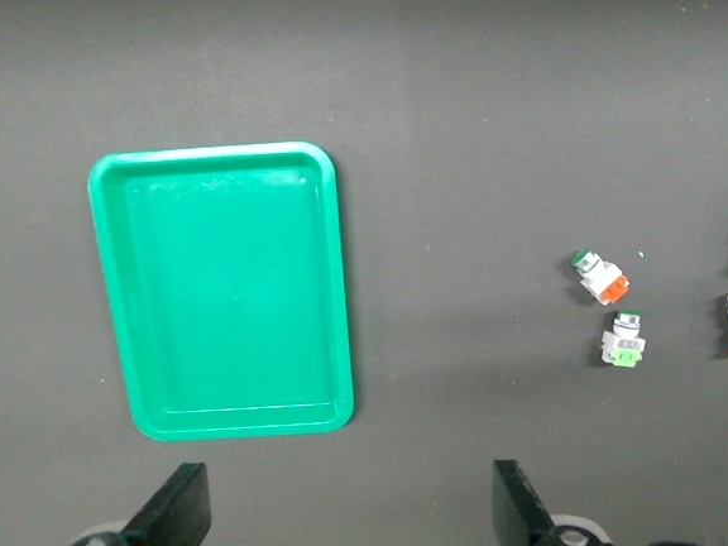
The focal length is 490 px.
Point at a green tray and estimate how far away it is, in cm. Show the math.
Position in the image: (220, 253)
Edge pixels: (209, 147), (232, 436)
Apparent size = sqrt((232 - 209)^2 + (436 - 147)^2) = 290 px
True size ≈ 33.1 cm
Distance = focal length * true size / apparent size = 490 * 33.1 / 290 = 55.9 cm
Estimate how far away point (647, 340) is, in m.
0.593
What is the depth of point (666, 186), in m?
0.550
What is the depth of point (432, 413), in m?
0.612
